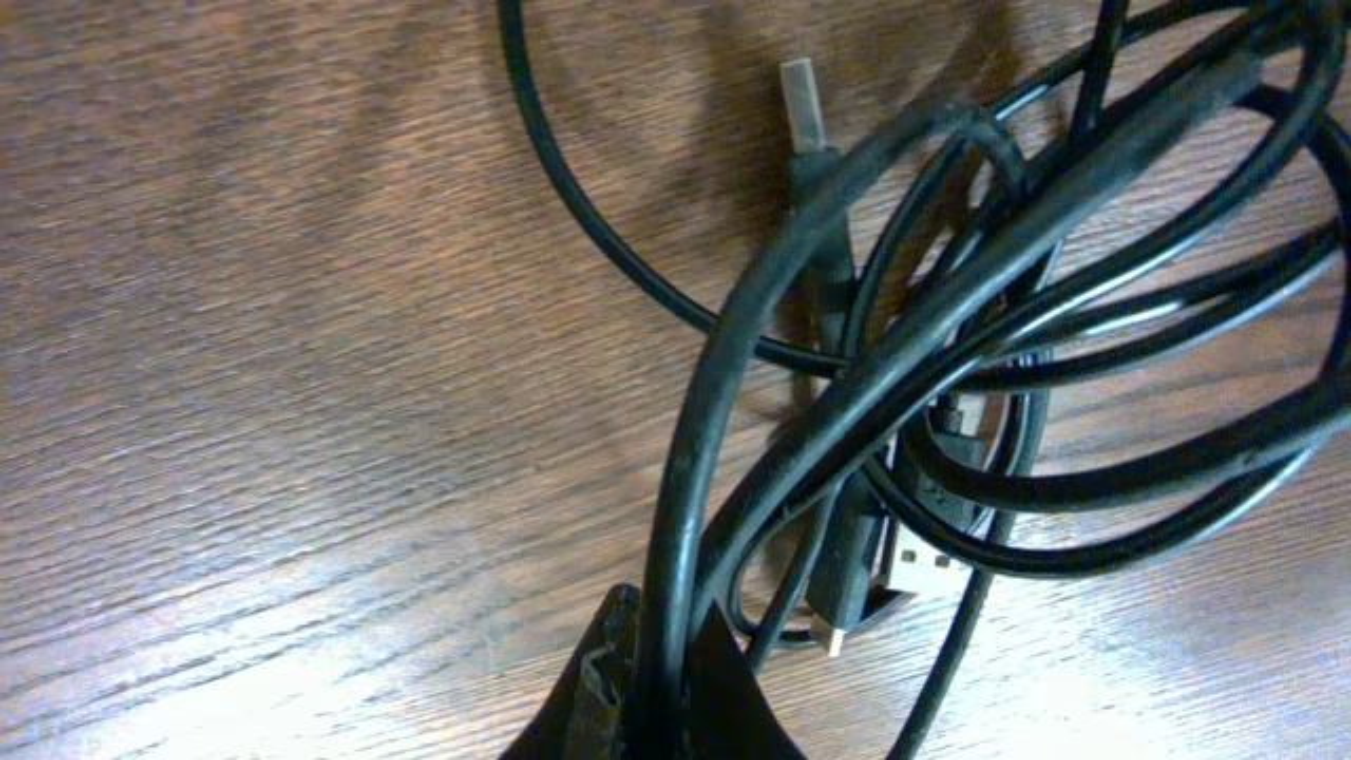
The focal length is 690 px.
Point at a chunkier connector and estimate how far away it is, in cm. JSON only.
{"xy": [794, 72], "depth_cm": 10.6}
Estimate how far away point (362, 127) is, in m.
0.102
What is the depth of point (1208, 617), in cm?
15.5
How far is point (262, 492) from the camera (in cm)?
11.7
